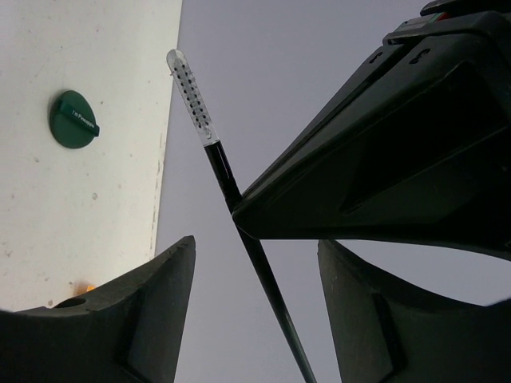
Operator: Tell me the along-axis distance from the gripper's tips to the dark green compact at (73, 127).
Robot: Roughly 15 cm ahead of the tips.
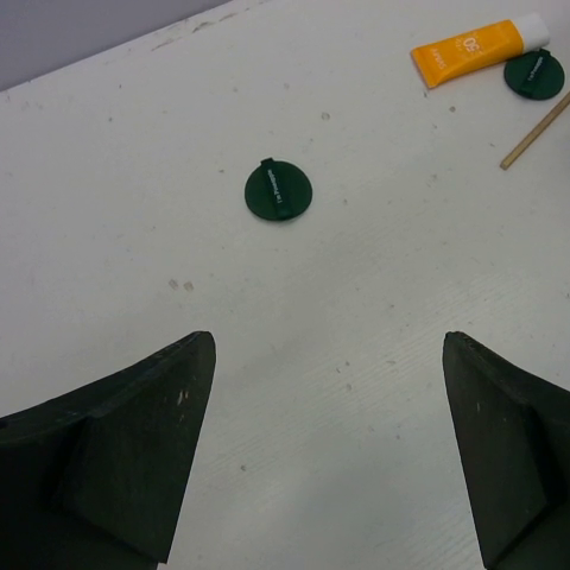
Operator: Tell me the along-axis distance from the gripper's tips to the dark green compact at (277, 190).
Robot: Roughly 20 cm ahead of the tips.
